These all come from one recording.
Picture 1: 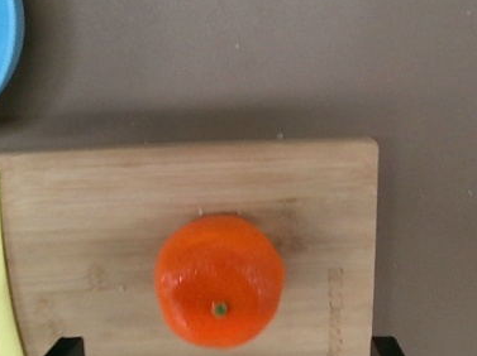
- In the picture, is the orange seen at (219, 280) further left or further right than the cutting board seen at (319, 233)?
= left
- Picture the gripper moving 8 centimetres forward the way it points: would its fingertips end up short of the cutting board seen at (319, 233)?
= yes
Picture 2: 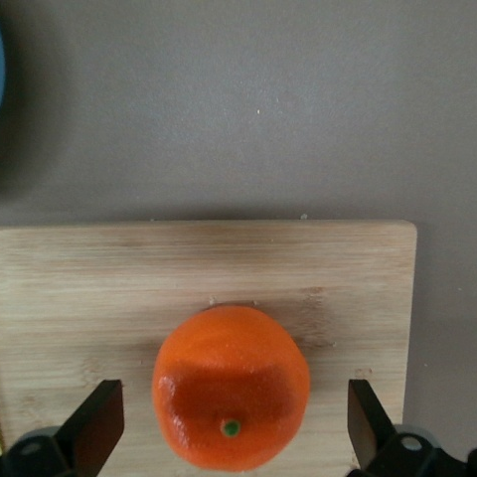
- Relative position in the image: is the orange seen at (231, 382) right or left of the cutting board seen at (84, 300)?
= right
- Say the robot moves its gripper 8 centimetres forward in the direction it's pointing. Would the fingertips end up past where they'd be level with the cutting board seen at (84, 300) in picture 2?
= yes
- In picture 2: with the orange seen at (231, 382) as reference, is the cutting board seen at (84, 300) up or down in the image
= up
